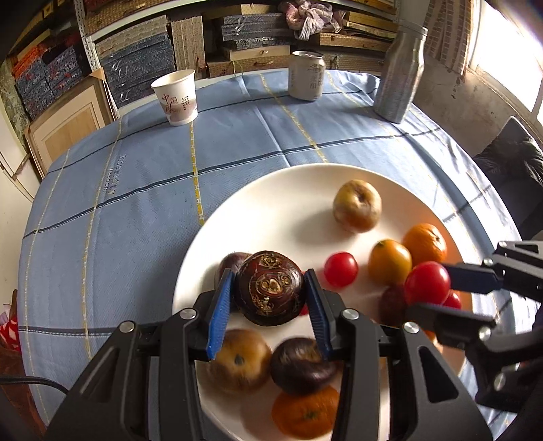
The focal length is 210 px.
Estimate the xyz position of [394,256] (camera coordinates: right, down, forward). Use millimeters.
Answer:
(93, 24, 133)

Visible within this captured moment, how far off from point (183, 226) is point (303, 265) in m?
0.122

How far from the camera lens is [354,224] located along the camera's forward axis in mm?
161

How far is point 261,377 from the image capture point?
99 millimetres

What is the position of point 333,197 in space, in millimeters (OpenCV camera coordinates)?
(62, -26, 194)

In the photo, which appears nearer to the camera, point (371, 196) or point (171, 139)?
point (371, 196)

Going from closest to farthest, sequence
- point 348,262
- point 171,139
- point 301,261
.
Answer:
1. point 348,262
2. point 301,261
3. point 171,139

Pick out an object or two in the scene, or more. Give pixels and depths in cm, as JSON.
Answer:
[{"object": "big white plate", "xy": [271, 203], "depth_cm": 18.2}, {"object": "table", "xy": [142, 189], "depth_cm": 22.5}, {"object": "metal flask", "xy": [400, 71], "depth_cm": 22.9}, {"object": "pale pear-like fruit", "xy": [356, 205], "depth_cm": 15.8}, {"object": "dark purple mangosteen", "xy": [270, 288], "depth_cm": 10.2}, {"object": "paper cup", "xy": [174, 96], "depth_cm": 25.0}]

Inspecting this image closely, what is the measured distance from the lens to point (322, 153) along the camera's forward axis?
0.252m

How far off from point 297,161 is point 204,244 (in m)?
0.156

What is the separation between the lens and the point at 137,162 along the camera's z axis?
254mm

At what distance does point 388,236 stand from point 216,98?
36.7 centimetres

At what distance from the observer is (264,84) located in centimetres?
36.4

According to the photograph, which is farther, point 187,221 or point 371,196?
point 187,221

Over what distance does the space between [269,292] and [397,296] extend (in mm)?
94

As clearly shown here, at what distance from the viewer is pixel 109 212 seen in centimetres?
20.7

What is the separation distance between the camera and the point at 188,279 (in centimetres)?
13.2

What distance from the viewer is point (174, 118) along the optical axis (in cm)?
28.6
